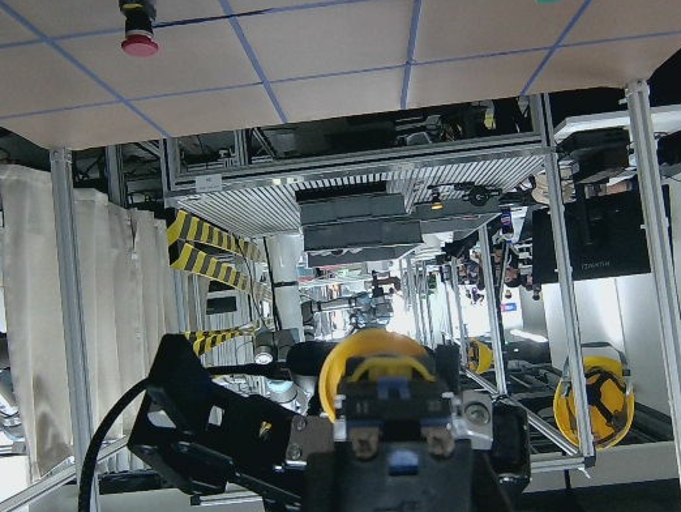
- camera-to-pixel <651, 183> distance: 115 cm
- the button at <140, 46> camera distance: 68 cm
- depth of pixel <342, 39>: 87 cm
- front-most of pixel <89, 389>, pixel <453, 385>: pixel <453, 385>
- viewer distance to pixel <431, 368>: 16 cm
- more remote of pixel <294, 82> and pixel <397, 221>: pixel <397, 221>
